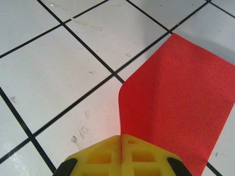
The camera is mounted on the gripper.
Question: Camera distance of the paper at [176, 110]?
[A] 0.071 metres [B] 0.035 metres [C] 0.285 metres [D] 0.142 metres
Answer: [D]

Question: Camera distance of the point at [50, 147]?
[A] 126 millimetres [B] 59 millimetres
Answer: [A]

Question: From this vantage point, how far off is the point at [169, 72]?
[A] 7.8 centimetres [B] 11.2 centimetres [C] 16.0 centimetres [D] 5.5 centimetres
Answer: [C]

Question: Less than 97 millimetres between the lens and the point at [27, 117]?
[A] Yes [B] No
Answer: [B]

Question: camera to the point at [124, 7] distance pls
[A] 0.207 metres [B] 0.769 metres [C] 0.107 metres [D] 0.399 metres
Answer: [A]

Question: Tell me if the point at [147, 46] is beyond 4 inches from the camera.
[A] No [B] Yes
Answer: [B]

